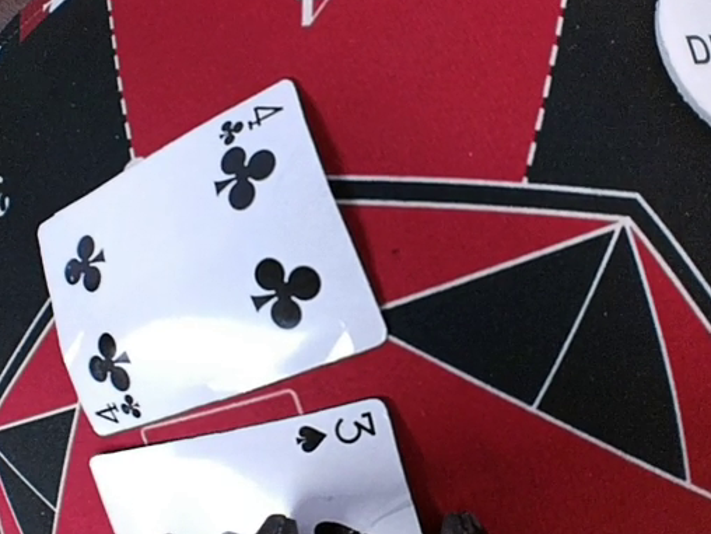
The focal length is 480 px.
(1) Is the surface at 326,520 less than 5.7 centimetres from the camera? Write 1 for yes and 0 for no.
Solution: 0
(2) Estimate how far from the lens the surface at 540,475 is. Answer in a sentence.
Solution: From the viewpoint of this photo, the surface at 540,475 is 9 centimetres away.
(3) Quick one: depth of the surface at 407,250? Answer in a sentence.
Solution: The estimated depth of the surface at 407,250 from the camera is 9 centimetres.
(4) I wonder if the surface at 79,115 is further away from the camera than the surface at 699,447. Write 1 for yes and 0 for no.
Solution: 1
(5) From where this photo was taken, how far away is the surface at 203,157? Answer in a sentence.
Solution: The surface at 203,157 appears at a camera distance of 10 centimetres.
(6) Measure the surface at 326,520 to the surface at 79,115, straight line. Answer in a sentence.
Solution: The distance separating the surface at 326,520 and the surface at 79,115 is roughly 12 centimetres.
